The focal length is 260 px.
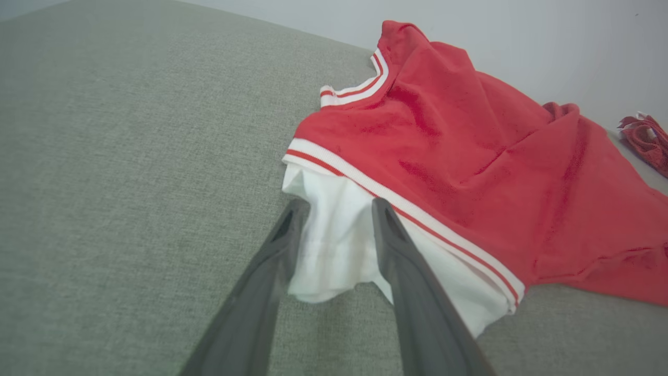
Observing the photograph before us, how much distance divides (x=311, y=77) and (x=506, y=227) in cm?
21.2

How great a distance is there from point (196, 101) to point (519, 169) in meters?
0.265

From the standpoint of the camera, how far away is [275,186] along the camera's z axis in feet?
0.519

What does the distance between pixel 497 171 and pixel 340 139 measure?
5.00 inches

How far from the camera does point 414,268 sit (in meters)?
0.078

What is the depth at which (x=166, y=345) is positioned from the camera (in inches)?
4.20

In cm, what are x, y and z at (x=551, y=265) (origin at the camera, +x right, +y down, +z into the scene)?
(14.4, 4.4, 16.0)

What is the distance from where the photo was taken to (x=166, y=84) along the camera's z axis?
19.1 cm

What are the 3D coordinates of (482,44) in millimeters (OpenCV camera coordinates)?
(341, -353, 557)

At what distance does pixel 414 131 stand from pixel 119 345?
22.5cm

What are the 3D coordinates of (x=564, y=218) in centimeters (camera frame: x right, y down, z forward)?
(17.7, 1.5, 18.6)

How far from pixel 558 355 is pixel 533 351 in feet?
0.060

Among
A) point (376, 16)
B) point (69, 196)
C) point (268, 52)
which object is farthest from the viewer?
point (376, 16)

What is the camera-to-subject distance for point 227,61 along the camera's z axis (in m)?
0.232

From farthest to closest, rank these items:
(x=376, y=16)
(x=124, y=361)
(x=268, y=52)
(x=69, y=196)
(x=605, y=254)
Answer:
1. (x=376, y=16)
2. (x=268, y=52)
3. (x=605, y=254)
4. (x=69, y=196)
5. (x=124, y=361)

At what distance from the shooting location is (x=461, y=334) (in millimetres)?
60

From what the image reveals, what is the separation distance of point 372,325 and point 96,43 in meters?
0.320

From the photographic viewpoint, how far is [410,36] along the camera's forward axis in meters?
0.270

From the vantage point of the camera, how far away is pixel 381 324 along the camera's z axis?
12.7 centimetres

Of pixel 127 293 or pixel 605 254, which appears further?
pixel 605 254

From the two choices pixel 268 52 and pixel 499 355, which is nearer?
pixel 499 355

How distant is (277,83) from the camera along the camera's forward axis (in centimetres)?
22.3
